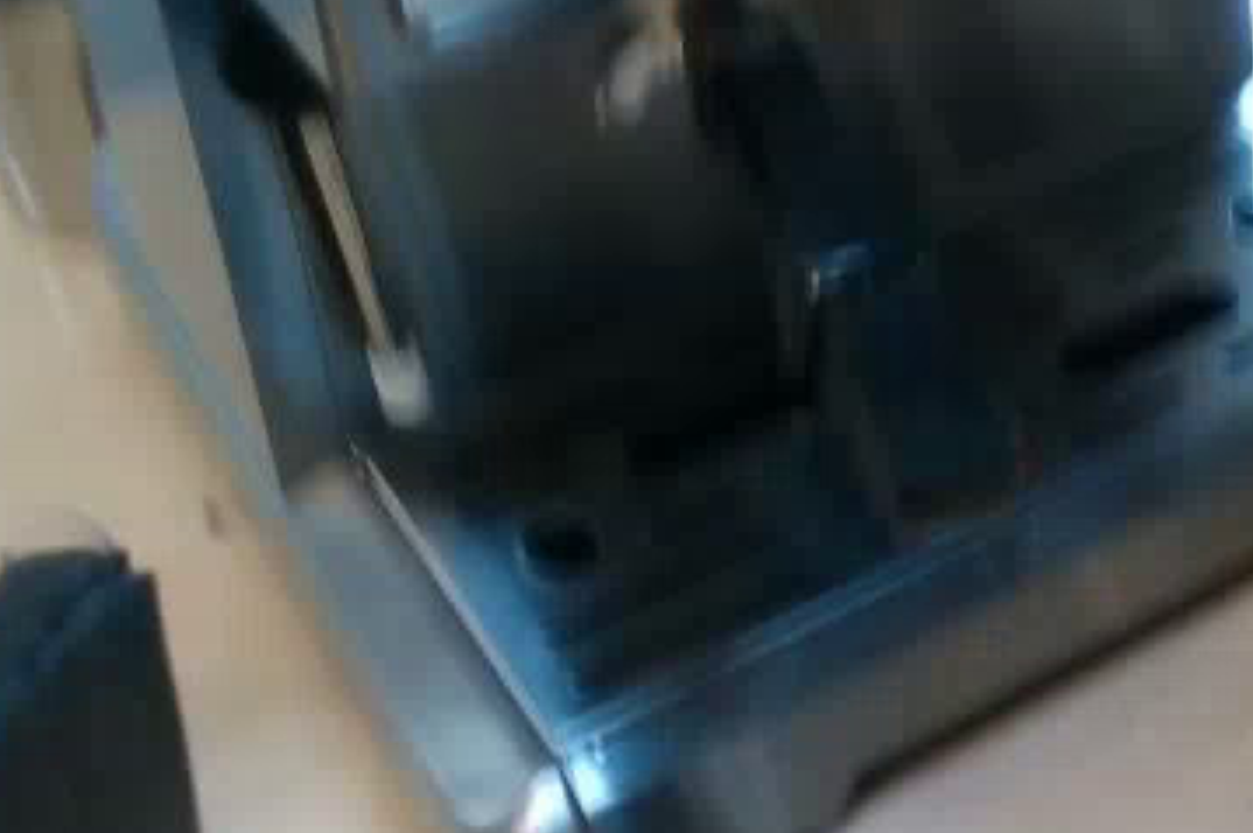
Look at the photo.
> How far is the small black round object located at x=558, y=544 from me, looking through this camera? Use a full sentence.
In camera coordinates, the small black round object located at x=558, y=544 has a depth of 0.507 m.
